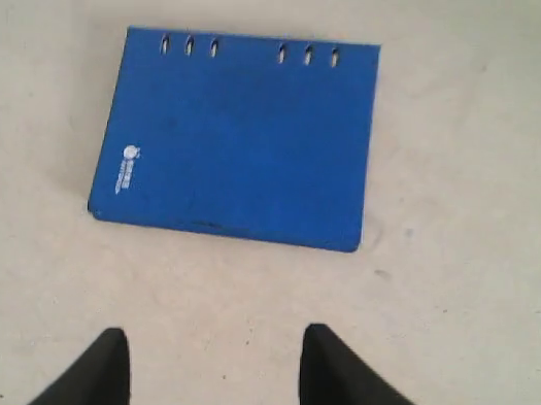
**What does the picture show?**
The picture shows a blue ring-bound binder or notebook on a pale surface, with two dark gripper fingers at the bottom edge.

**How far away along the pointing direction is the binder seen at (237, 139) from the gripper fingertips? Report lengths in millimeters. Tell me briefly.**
Roughly 258 millimeters ahead of the tips.

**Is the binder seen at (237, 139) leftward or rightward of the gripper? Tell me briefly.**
Right, as far as I can tell.

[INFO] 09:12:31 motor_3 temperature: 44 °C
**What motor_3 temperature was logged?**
The logged motor_3 temperature was 44 °C.

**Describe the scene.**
A blue ring-bound binder or notebook lies flat on a pale, slightly marked surface. It has metal rings along its top edge and a small white logo on the left side. Two dark gripper fingers reach in from the bottom of the view.

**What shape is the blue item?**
Roughly rectangular.

